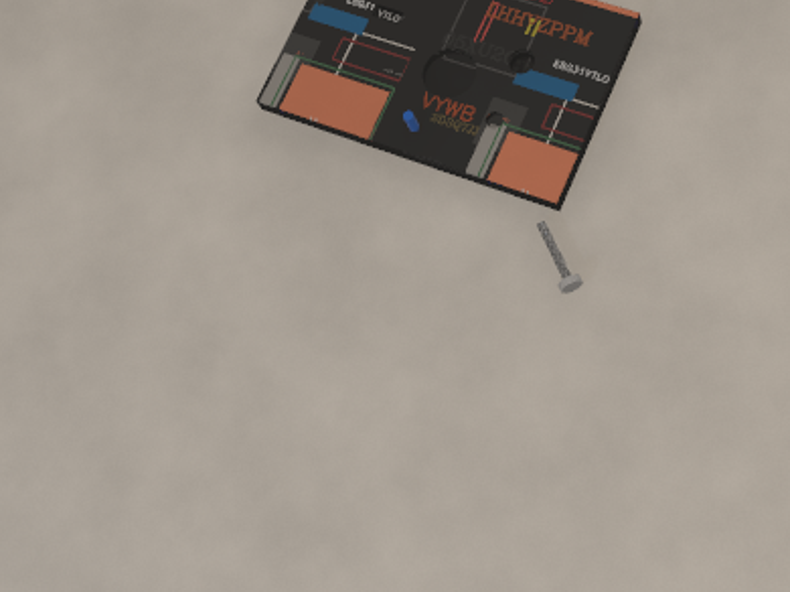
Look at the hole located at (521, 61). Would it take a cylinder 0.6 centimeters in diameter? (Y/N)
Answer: Y
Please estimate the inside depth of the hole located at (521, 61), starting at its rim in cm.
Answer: 0.7
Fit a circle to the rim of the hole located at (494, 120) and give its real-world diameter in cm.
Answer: 0.8
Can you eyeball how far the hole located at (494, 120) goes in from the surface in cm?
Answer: 0.4
